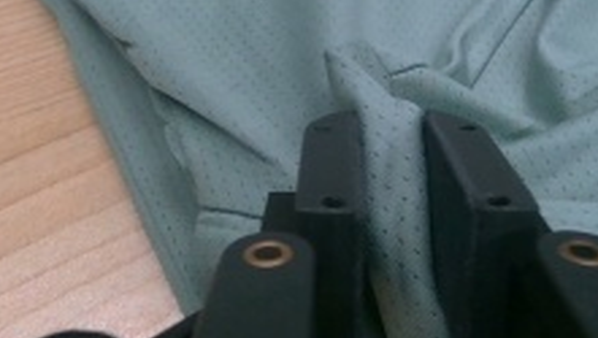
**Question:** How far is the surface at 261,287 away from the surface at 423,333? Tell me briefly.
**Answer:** Best guess: 1.4 inches.

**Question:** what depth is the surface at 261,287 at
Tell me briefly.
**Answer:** About 2.6 inches.

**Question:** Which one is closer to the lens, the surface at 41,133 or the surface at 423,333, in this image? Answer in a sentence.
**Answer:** The surface at 423,333 is the nearer one.

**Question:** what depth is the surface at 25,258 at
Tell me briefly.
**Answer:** 5.3 inches or so.

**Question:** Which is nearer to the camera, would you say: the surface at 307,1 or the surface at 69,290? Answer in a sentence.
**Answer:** I'd say the surface at 69,290.

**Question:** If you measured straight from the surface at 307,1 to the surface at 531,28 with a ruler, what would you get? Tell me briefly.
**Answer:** Roughly 2.5 inches.

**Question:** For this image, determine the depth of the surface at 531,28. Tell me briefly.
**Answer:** Approximately 6.2 inches.

